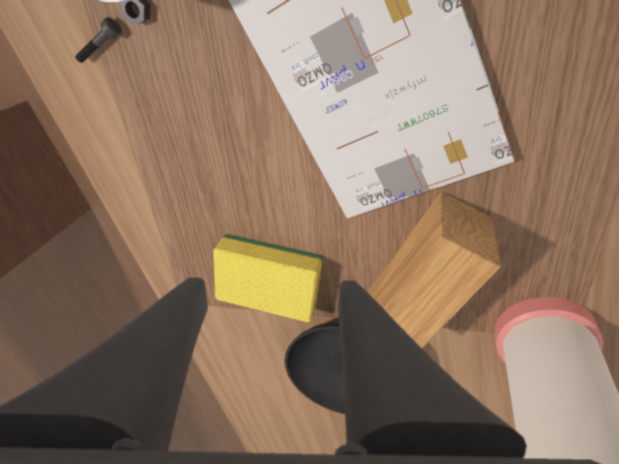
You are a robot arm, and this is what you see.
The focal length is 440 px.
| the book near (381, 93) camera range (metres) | 0.33 |
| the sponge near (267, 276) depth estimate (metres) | 0.44 |
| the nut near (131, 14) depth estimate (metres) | 0.35 |
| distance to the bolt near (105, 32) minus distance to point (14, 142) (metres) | -0.95 |
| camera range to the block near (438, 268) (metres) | 0.33 |
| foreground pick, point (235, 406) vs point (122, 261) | point (235, 406) |
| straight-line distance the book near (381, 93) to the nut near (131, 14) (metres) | 0.21 |
